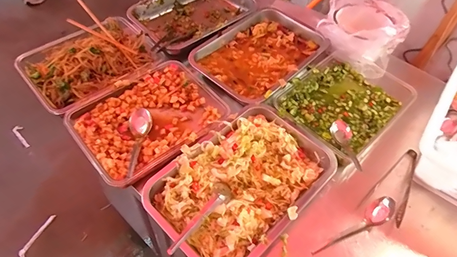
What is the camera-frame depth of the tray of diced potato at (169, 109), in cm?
66.2
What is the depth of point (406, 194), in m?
0.603
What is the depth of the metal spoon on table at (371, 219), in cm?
55.8
